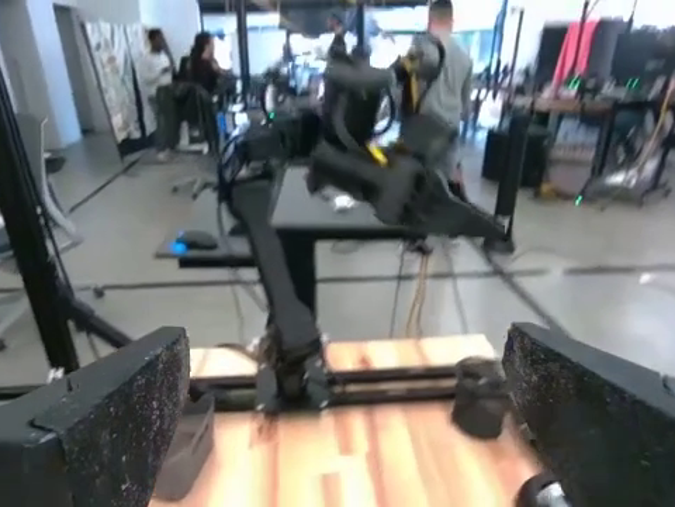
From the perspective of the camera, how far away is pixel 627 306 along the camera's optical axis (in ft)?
8.700

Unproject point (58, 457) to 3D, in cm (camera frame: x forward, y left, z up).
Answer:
(5.7, 3.7, -2.7)

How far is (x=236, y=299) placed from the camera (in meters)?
2.679

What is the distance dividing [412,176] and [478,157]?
16.499 feet

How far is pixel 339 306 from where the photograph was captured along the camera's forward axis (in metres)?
2.591

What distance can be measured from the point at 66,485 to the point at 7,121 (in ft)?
2.087

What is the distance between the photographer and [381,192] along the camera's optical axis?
0.447 m

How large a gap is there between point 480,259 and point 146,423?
10.717 ft

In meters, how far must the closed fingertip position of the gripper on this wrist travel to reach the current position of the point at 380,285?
2.741

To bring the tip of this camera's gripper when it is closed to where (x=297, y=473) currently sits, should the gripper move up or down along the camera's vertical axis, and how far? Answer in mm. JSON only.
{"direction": "down", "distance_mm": 302}

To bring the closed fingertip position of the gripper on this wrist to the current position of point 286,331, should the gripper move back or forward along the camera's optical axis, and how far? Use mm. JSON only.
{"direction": "forward", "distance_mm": 610}

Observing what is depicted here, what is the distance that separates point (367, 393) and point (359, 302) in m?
1.847

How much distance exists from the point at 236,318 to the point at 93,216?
2288 mm

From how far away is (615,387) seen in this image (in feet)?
0.254

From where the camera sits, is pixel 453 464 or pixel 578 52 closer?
pixel 453 464

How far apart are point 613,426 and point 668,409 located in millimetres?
12

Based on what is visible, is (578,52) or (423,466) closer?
(423,466)

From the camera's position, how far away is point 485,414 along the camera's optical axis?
727 mm

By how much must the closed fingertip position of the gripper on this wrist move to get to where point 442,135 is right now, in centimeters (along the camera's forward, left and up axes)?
(34.2, -9.8, 13.4)

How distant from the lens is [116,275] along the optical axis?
2917mm

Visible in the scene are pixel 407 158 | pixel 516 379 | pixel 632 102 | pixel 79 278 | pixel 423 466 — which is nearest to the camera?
pixel 516 379

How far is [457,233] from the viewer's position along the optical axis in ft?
1.397

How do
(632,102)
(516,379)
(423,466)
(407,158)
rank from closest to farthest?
(516,379), (407,158), (423,466), (632,102)

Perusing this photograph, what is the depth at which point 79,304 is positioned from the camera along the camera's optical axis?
0.662 m

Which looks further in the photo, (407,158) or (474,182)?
(474,182)

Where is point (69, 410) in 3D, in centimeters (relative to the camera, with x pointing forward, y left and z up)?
(6.1, 3.7, -2.2)

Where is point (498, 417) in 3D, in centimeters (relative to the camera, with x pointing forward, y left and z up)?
(73.2, -25.3, -26.0)
